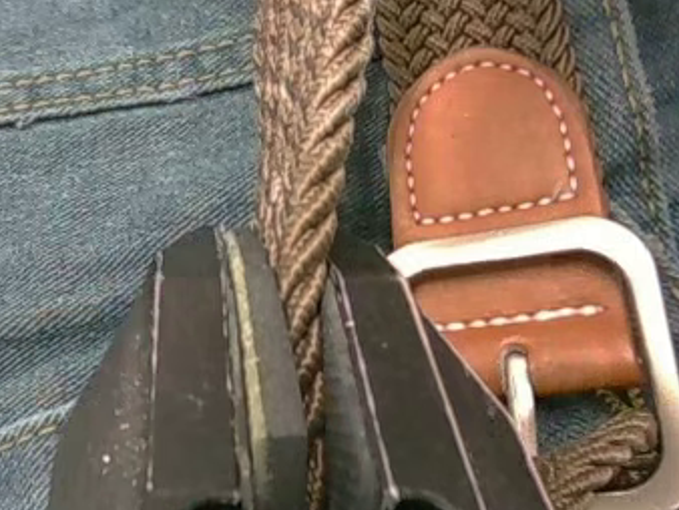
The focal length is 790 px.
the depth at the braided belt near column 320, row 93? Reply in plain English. Measured from the camera, the braided belt near column 320, row 93 is 7.3 cm away.
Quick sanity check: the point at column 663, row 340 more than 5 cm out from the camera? Yes
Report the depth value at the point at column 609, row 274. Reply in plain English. The depth of the point at column 609, row 274 is 10.0 cm.
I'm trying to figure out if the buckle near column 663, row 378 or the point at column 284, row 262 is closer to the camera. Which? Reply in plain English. Measured from the camera, the closer of the buckle near column 663, row 378 and the point at column 284, row 262 is the point at column 284, row 262.
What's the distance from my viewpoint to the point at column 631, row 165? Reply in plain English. The distance between the camera and the point at column 631, row 165 comes out to 11.7 cm.
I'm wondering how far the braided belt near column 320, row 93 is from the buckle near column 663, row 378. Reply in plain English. In the real scene, the buckle near column 663, row 378 and the braided belt near column 320, row 93 are separated by 5.5 cm, point to point.
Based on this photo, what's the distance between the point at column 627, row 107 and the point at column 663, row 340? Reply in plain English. The actual distance between the point at column 627, row 107 and the point at column 663, row 340 is close to 3.8 cm.
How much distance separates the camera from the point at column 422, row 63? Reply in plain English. Relative to the camera, the point at column 422, row 63 sits at a depth of 11.4 cm.
